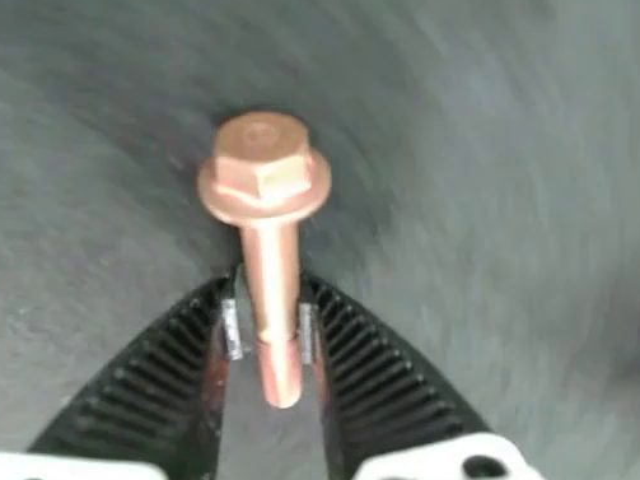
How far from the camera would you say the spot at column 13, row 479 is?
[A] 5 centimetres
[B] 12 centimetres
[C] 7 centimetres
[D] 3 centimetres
[C] 7 centimetres

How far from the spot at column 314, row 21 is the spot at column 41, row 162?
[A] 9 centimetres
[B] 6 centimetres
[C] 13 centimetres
[B] 6 centimetres

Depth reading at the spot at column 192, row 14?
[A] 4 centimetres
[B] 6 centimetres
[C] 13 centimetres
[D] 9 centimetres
[D] 9 centimetres

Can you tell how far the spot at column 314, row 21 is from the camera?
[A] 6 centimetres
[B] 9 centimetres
[B] 9 centimetres

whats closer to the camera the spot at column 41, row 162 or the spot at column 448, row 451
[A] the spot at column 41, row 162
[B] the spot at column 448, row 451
[B] the spot at column 448, row 451

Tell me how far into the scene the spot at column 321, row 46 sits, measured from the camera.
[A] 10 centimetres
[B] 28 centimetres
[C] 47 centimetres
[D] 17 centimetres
[A] 10 centimetres

